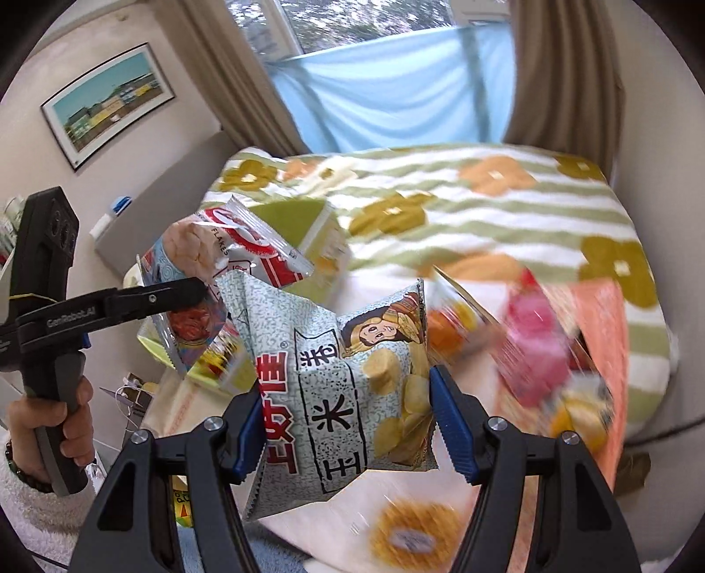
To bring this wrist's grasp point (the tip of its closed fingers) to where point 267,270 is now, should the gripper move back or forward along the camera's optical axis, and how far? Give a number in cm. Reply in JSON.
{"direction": "forward", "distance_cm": 10.5}

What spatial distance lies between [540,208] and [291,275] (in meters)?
0.74

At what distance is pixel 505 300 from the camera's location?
31.6 centimetres

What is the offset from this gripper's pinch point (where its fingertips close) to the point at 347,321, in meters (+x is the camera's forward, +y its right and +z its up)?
(-0.006, -0.004, 0.027)

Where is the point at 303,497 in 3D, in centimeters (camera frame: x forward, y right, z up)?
(8.9, -2.0, -8.1)

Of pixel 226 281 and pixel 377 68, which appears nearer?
pixel 226 281

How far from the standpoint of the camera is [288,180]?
3.775ft

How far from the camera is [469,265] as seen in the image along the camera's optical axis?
1.915ft

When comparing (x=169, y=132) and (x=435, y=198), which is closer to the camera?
(x=435, y=198)

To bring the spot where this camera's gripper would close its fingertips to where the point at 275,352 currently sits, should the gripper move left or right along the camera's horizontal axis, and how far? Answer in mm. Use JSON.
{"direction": "left", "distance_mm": 30}

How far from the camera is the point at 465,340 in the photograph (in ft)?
0.83

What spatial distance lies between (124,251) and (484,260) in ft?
4.80

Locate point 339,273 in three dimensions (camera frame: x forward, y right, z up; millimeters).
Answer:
(421, -21, 41)

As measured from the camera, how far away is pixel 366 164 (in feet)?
3.34

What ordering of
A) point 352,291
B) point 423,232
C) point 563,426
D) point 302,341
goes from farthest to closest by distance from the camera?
point 423,232 → point 352,291 → point 563,426 → point 302,341

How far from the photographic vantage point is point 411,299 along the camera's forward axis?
130mm

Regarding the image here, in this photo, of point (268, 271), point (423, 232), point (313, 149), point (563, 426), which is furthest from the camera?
point (313, 149)

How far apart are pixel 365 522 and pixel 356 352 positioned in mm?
233

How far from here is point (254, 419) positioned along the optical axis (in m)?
0.08

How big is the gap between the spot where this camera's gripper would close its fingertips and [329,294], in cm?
27.9

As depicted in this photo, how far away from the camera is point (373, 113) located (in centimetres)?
116.1

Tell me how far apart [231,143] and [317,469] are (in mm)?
1740

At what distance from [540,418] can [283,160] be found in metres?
1.47

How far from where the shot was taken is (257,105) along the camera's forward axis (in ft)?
3.60

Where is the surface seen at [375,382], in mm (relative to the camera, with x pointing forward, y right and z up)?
(97, 8, -30)

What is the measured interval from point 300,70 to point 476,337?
1.53m

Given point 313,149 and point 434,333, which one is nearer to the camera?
point 434,333
